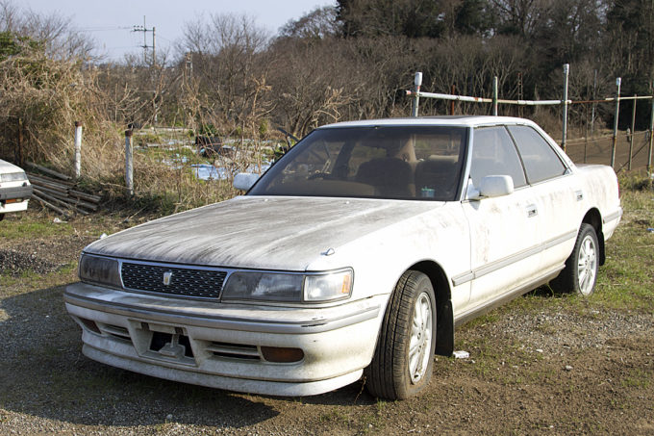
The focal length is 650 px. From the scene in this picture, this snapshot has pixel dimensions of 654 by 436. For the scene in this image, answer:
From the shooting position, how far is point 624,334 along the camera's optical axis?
454 centimetres

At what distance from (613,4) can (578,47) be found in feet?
15.0

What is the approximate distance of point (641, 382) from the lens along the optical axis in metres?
3.67

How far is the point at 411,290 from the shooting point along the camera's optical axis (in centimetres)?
331

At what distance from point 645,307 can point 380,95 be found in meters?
25.7

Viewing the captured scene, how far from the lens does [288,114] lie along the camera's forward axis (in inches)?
601

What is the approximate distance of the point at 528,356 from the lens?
4.11m

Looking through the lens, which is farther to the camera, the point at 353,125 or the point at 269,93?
the point at 269,93

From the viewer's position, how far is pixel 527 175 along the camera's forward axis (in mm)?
4777

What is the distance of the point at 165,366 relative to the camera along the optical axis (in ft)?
10.4

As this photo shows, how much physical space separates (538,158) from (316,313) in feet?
9.53

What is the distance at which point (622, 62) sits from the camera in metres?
40.2

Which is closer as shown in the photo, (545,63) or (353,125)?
(353,125)

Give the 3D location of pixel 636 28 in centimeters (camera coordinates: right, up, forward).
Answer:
(1985, 1216, 4169)

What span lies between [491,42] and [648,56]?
379 inches

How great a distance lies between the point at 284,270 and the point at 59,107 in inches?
460

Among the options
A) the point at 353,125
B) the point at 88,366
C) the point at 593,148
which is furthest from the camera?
the point at 593,148

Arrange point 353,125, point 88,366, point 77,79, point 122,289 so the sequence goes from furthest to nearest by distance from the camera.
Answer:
point 77,79 → point 353,125 → point 88,366 → point 122,289

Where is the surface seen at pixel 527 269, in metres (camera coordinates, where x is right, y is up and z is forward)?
(1.40, -0.36, 4.53)

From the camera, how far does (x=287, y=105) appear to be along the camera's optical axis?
20984 millimetres

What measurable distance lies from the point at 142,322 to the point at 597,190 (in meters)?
4.18

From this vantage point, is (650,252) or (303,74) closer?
(650,252)

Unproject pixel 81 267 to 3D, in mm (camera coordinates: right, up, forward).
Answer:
(-1376, -275, 3635)
